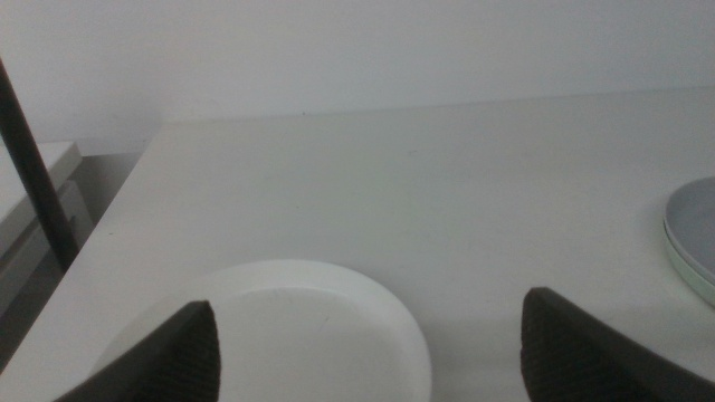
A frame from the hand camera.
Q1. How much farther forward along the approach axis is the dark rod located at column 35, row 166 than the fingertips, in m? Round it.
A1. The fingertips would come level with the dark rod located at column 35, row 166 after a forward move of 0.27 m.

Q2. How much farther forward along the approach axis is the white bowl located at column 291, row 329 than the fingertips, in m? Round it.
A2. The fingertips would come level with the white bowl located at column 291, row 329 after a forward move of 0.16 m.

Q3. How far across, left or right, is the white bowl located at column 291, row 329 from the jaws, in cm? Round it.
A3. The left-right offset of the white bowl located at column 291, row 329 with respect to the end effector is 5 cm left.

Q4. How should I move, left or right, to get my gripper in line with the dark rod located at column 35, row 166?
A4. Horizontally, the dark rod located at column 35, row 166 is offset from the gripper to the left.

